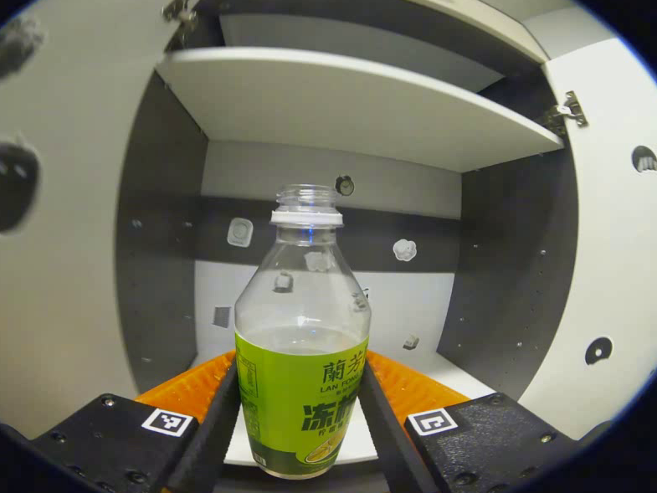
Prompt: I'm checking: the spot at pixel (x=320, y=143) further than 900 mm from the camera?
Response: no

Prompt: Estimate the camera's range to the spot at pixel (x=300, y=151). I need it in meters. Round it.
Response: 0.41 m

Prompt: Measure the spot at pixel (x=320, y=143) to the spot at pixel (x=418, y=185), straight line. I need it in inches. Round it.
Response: 8 in

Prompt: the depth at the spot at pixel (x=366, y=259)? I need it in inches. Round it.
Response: 18 in

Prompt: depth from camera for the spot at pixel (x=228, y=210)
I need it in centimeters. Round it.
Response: 39 cm

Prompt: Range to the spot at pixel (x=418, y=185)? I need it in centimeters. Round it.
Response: 46 cm

